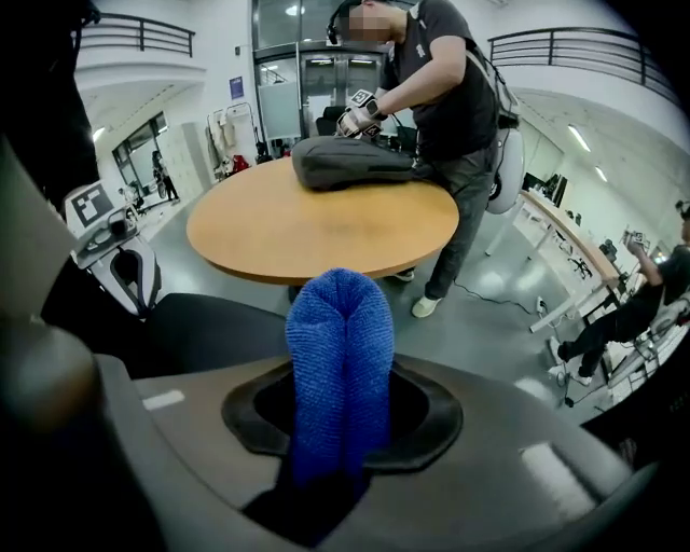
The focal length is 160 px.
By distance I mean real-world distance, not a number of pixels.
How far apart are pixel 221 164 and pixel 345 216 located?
3.915 metres

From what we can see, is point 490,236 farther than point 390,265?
Yes

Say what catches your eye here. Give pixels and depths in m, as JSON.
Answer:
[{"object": "cloth", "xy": [340, 356], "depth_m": 0.072}]

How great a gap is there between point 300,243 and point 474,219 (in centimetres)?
73.5

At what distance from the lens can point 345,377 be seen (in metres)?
0.068

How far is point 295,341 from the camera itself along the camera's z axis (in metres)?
0.074

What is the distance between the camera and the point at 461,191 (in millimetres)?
533

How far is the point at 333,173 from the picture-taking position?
0.440 meters

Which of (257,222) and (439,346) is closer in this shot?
(257,222)

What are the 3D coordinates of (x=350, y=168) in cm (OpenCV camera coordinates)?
(1.5, -30.0, 44.3)

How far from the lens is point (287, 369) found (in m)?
0.065

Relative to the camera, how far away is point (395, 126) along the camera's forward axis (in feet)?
9.009

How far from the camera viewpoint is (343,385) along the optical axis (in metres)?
0.066

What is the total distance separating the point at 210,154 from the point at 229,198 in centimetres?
365.2

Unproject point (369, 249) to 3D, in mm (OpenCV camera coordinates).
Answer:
(47, -39, 324)

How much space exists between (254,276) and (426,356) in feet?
3.292

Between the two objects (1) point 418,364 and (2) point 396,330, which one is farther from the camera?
(2) point 396,330

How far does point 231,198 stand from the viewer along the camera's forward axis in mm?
488
